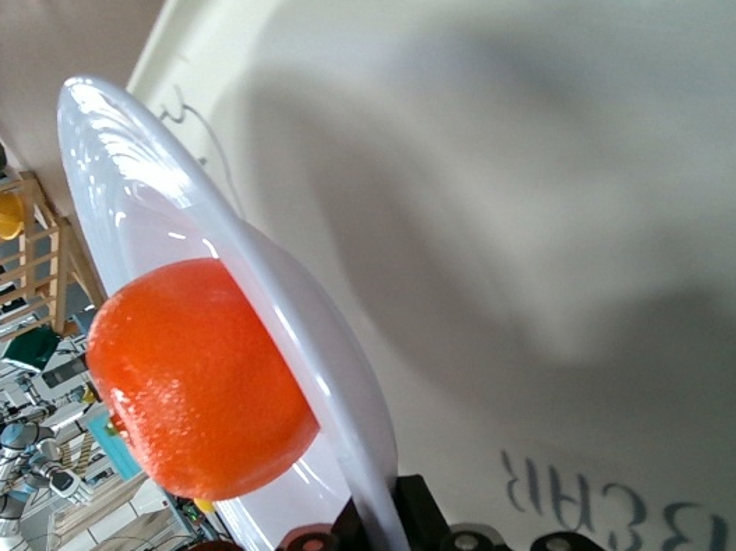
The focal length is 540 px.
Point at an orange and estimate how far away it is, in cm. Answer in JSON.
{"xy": [200, 391], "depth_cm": 13.8}
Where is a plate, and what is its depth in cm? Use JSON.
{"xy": [154, 212], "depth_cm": 18.3}
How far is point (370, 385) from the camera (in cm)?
14.2
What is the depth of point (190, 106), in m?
0.240
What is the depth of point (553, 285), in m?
0.135
